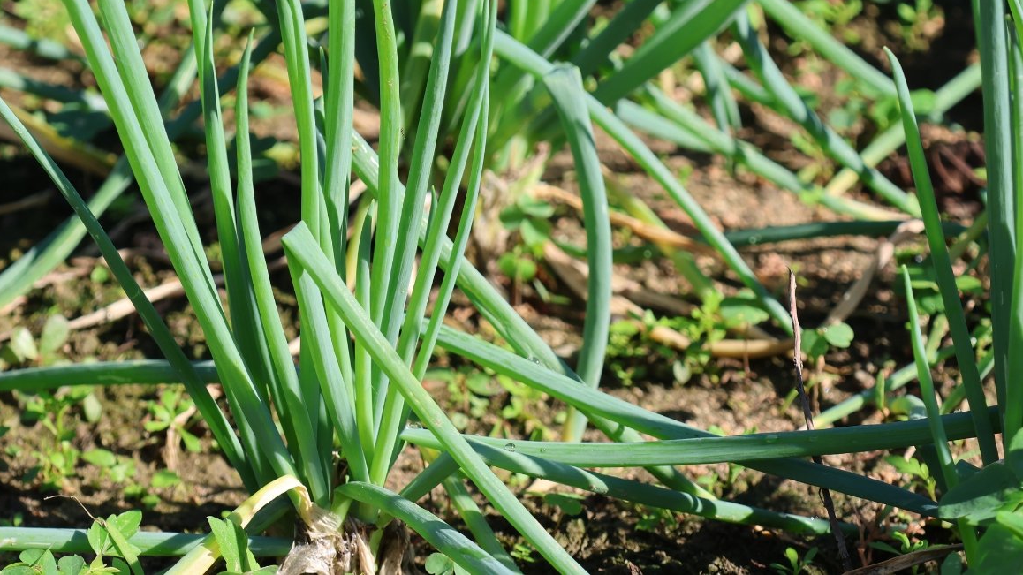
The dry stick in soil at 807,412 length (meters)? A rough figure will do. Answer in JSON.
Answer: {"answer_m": 0.12}
